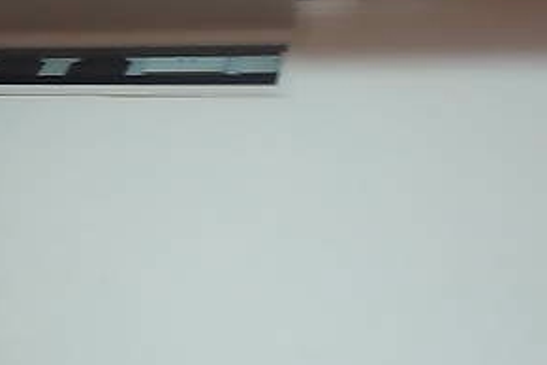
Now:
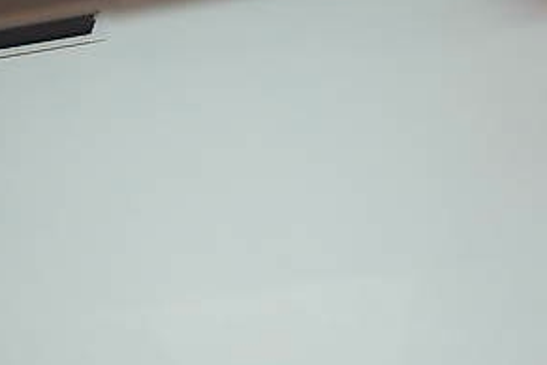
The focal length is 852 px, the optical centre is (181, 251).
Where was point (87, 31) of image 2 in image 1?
[272, 79]
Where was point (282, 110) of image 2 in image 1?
[480, 256]
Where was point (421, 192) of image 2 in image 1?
out of view
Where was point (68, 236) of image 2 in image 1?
out of view
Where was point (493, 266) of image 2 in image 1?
out of view
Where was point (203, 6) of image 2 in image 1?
[401, 70]
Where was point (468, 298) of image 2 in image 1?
out of view
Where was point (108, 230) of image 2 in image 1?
out of view
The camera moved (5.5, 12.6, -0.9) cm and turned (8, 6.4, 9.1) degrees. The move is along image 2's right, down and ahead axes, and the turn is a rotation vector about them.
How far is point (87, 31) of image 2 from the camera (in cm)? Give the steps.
In image 1: (272, 79)
Lens distortion: small
Corrected for the turn = (272, 79) rotated by (-8, -6.4, -9.1) degrees = (158, 196)
Disparity in y = 196 - 31 = 165 px
Pixels from centre = 196 - 251 = -55 px
Depth = (focal length * move down - pixels from centre * move ahead) / disparity = (852 * 12.6 - (-55) * (-0.9)) / 165 = (10735.2 - 49.5) / 165 = 10685.7 / 165 = 64.8 cm
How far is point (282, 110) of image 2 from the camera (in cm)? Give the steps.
In image 1: (480, 256)
Lens distortion: small
Corrected for the turn = (480, 256) rotated by (-8, -6.4, -9.1) degrees = (385, 334)
Disparity in y = 334 - 110 = 224 px
Pixels from centre = 334 - 251 = 83 px
Depth = (focal length * move down - pixels from centre * move ahead) / disparity = (852 * 12.6 - 83 * (-0.9)) / 224 = (10735.2 - (-74.7)) / 224 = 10809.9 / 224 = 48.3 cm
